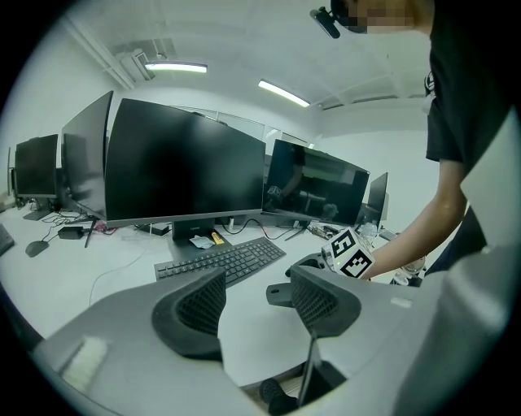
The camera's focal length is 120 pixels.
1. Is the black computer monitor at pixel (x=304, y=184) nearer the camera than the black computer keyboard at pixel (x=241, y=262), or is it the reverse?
black computer keyboard
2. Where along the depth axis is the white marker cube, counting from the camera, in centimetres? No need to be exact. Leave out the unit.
19
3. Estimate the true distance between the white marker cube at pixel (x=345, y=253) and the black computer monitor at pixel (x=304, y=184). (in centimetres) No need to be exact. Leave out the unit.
45
